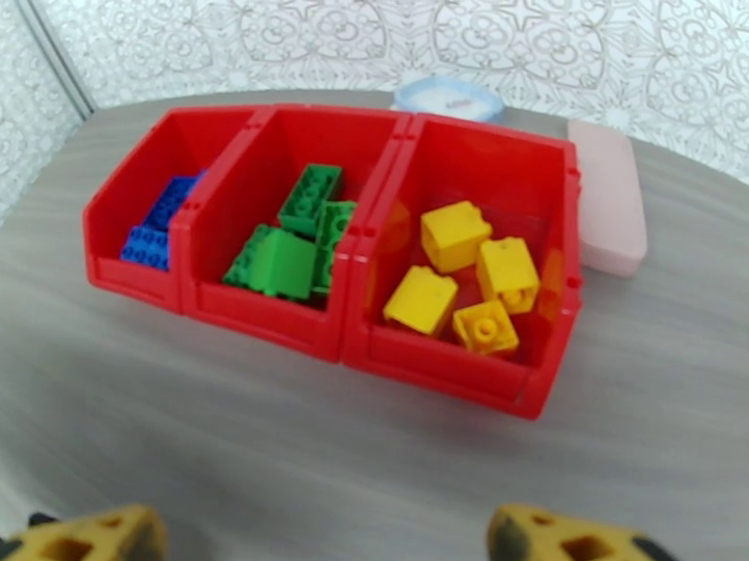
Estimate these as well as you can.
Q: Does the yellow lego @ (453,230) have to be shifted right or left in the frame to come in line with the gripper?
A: left
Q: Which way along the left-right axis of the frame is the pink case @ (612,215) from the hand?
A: right
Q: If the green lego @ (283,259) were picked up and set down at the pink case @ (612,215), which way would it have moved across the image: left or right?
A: right
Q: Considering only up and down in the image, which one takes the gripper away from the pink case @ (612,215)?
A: down
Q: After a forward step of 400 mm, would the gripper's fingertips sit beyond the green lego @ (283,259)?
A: yep
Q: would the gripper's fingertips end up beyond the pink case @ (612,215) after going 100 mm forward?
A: nope
